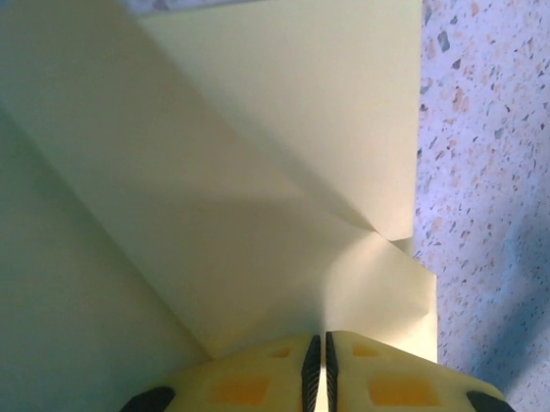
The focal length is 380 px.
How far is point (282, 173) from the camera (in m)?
0.070
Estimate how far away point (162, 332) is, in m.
0.066
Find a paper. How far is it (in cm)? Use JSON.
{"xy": [238, 146], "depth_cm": 6.3}
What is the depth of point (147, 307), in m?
0.063
